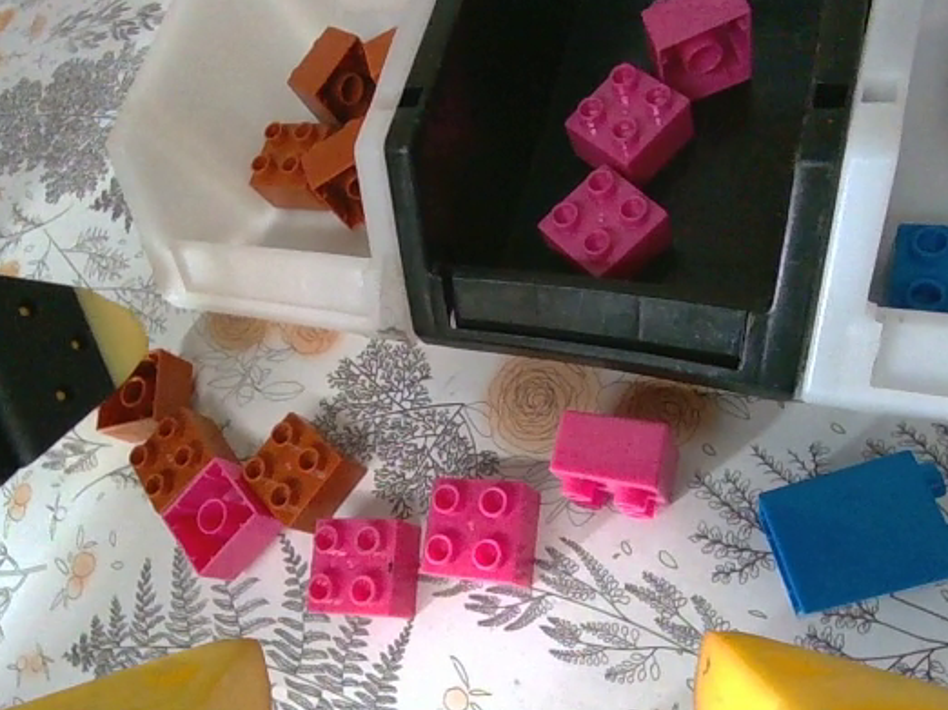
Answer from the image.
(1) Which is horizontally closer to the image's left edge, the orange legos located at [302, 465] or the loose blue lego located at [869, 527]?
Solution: the orange legos
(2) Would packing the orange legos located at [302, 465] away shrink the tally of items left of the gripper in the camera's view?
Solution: yes
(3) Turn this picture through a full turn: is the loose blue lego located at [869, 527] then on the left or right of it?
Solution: right
